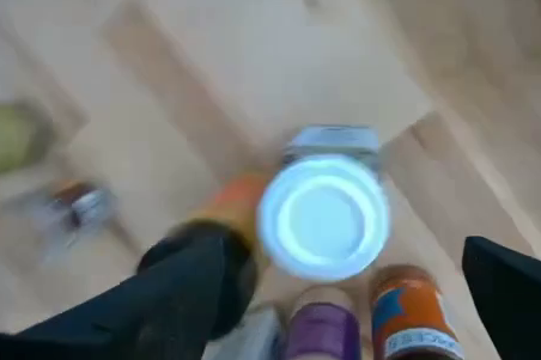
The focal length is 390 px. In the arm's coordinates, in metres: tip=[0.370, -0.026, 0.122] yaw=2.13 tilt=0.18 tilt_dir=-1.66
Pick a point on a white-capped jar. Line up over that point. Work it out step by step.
White-capped jar: at (323, 219)
Spot straight below the gripper: (350, 225)
Gap right in the image ~ -0.008 m
Gap up in the image ~ 0.002 m
Image right, in the arm's axes = (cos(yaw), sin(yaw)) = (cos(2.13), sin(2.13)) = (-0.531, 0.848)
Image up, in the arm's axes = (-sin(yaw), cos(yaw)) = (-0.848, -0.531)
Move = gap right * image right + gap up * image up = -0.008 * (-0.531, 0.848) + 0.002 * (-0.848, -0.531) = (0.003, -0.008) m
Goal = tip + move = (0.370, -0.026) + (0.003, -0.008) = (0.373, -0.034) m
Length of the move = sqrt(0.003**2 + (-0.008)**2) = 0.009 m
Lined up to begin with (within 0.02 m)? 0.009 < 0.02, so yes
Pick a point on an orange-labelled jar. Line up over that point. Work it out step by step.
Orange-labelled jar: at (408, 316)
Spot straight below the gripper: (350, 225)
Gap right in the image ~ 0.029 m
Gap up in the image ~ -0.065 m
Image right, in the arm's axes = (cos(yaw), sin(yaw)) = (cos(2.13), sin(2.13)) = (-0.531, 0.848)
Image up, in the arm's axes = (-sin(yaw), cos(yaw)) = (-0.848, -0.531)
Move = gap right * image right + gap up * image up = 0.029 * (-0.531, 0.848) + (-0.065) * (-0.848, -0.531) = (0.040, 0.059) m
Goal = tip + move = (0.370, -0.026) + (0.040, 0.059) = (0.410, 0.033) m
Length of the move = sqrt(0.040**2 + 0.059**2) = 0.071 m
Lined up to begin with (within 0.02 m)? 0.071 >= 0.02, so no
